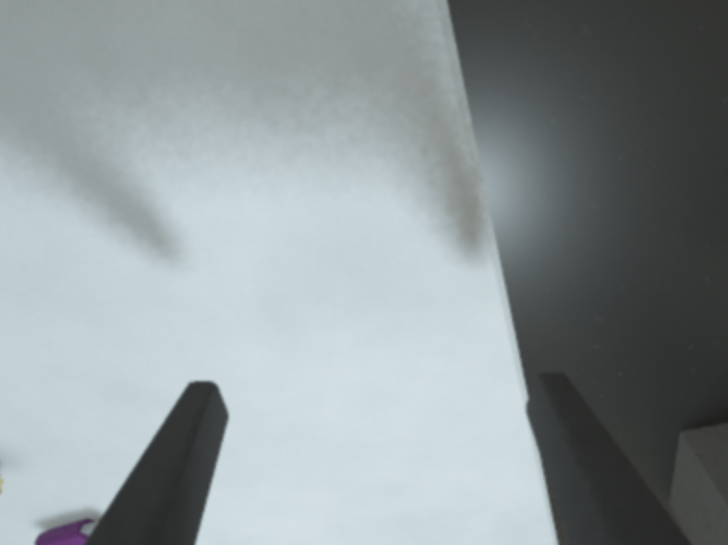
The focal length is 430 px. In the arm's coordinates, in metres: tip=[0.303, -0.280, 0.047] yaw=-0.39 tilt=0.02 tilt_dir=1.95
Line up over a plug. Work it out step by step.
Plug: at (65, 538)
Spot straight below the gripper: (374, 311)
Gap right in the picture ≈ -0.142 m
Gap up in the picture ≈ -0.125 m
Picture right, in the arm's axes = (cos(yaw), sin(yaw)) = (cos(-0.39), sin(-0.39)) = (0.925, -0.380)
Picture up, in the arm's axes = (-sin(yaw), cos(yaw)) = (0.380, 0.925)
Move = gap right × picture right + gap up × picture up = -0.142 × (0.925, -0.380) + (-0.125) × (0.380, 0.925) = (-0.179, -0.062) m
Goal = tip + move = (0.303, -0.280) + (-0.179, -0.062) = (0.124, -0.342) m
Distance to move = √((-0.179)² + (-0.062)²) = 0.189 m
Lined up to begin with (within 0.02 m)? 0.189 ≥ 0.02, so no
